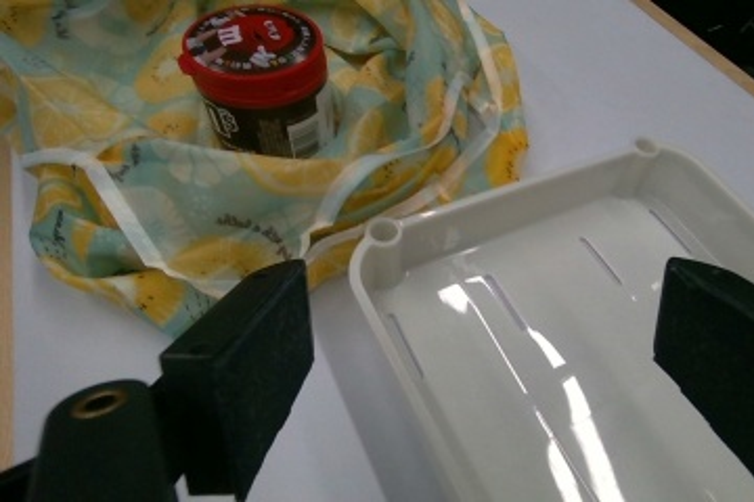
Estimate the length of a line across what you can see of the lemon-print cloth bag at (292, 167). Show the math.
Real span ≈ 24.0 cm
Edges: (28, 167), (518, 167)
Apparent span = 518 - 28 = 490 px
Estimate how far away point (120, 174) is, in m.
0.19
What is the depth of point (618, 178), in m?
0.27
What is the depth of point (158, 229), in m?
0.19
